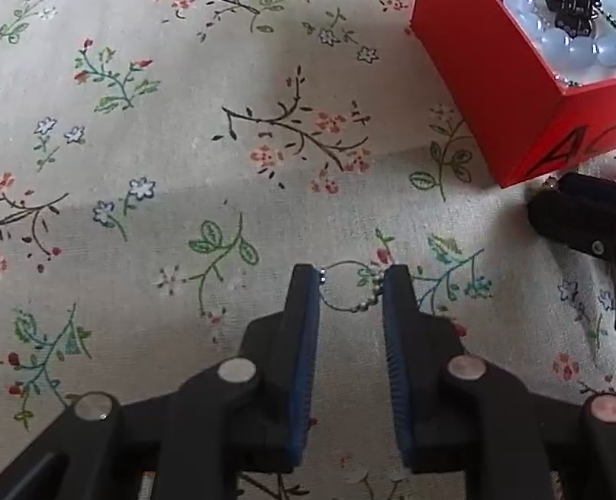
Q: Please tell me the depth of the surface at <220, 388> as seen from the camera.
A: 0.076 m
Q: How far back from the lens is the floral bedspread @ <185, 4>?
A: 0.190 m
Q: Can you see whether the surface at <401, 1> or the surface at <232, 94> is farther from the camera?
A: the surface at <401, 1>
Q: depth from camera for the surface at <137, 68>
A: 0.175 m
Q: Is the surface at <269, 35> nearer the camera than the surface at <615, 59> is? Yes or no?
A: no
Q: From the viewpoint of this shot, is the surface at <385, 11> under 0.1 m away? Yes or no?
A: no
